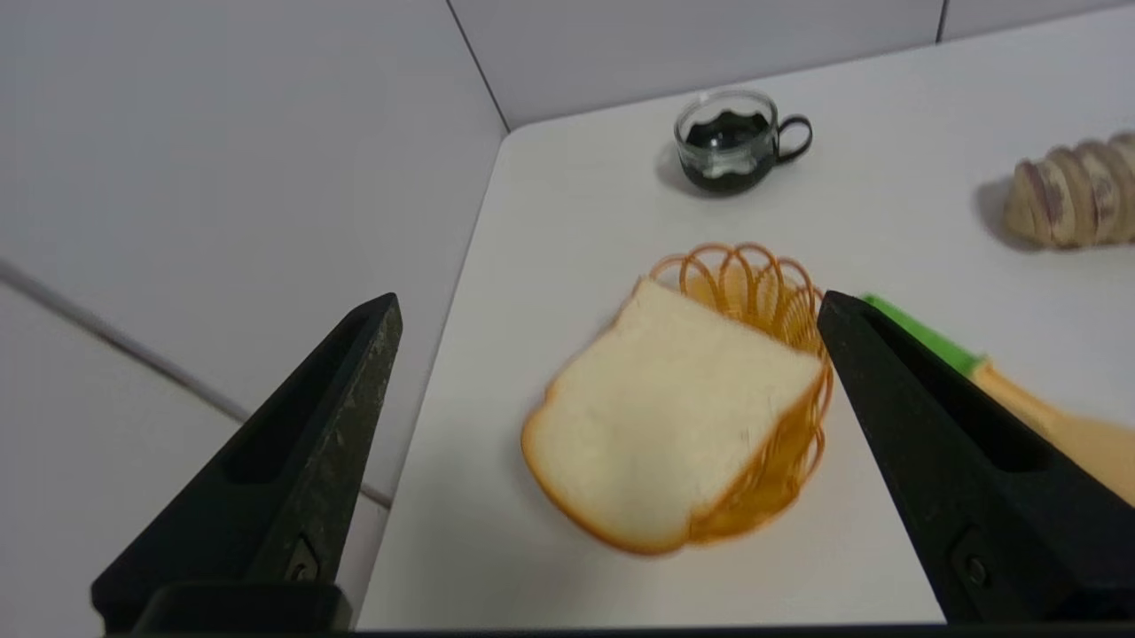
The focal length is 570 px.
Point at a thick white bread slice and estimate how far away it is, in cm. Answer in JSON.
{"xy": [648, 428], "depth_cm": 27.3}
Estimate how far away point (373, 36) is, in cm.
40.3
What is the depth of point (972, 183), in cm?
38.5
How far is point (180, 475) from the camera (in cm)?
25.0
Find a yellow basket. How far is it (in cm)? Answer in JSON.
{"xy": [747, 282], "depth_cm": 35.8}
